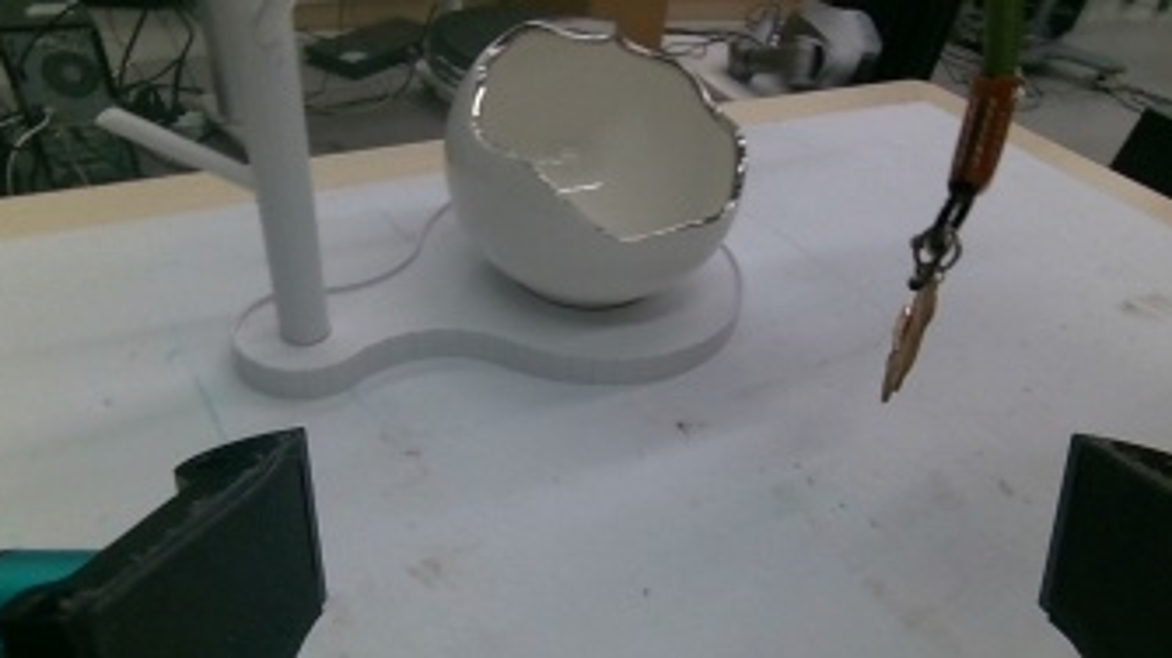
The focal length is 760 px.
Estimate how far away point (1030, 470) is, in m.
0.346
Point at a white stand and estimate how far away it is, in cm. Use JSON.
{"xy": [442, 309], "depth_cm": 34.8}
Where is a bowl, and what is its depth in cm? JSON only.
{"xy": [592, 138], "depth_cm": 38.3}
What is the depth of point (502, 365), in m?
0.346
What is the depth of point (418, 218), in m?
0.420
